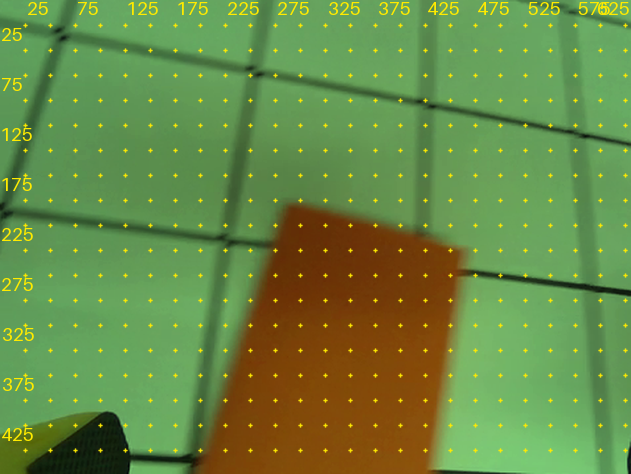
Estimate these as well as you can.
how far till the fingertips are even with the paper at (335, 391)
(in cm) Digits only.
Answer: 11.7
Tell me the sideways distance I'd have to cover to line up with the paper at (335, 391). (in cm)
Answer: left: 1.8
